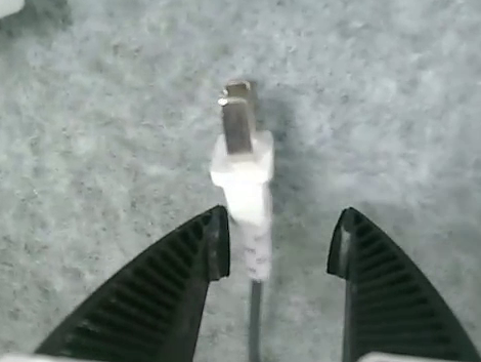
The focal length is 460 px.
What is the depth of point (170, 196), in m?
0.134
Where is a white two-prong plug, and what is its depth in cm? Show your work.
Location: (243, 153)
Opposite edges: (213, 180), (268, 181)
Size in the image = √((268 − 213)² + (181 − 180)²) = 55 px
True size ≈ 1.4 cm
Depth = focal length × true size / size in the image = 460 × 1.4 / 55 = 11.7 cm
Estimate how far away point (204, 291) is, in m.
0.110
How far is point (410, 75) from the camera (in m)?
0.109
